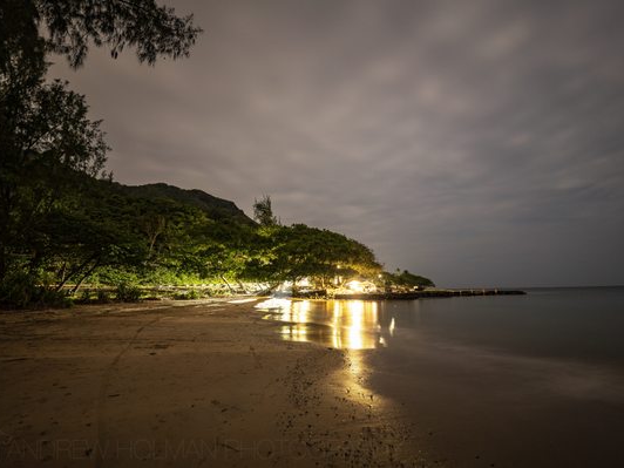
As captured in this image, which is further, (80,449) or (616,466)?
(616,466)

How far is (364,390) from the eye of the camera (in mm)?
6146

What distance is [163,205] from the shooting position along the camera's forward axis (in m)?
30.9

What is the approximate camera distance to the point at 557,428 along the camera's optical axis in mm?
5159

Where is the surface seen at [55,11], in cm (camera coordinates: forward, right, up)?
(636, -517, 450)

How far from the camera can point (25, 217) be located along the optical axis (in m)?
15.5

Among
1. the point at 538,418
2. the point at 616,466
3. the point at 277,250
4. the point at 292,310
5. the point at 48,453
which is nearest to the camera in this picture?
the point at 48,453

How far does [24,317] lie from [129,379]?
424 inches

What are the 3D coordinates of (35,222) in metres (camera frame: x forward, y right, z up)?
(16.40, -14.35, 0.60)

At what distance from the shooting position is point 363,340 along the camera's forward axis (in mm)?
12544

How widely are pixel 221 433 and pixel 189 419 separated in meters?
0.59

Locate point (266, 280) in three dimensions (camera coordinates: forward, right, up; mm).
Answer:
(38072, -5519, -5815)

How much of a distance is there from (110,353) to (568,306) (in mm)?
59213

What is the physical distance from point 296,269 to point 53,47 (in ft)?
106

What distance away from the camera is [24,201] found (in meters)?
14.9

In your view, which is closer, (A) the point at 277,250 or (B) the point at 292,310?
(B) the point at 292,310

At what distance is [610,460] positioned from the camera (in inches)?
171

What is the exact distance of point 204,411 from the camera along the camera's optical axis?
457 cm

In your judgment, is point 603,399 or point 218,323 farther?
point 218,323

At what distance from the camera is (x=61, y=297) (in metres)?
17.2

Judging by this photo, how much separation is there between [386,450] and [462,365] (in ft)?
22.8

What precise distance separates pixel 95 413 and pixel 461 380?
25.1ft

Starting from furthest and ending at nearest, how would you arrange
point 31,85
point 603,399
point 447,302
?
point 447,302 > point 31,85 > point 603,399
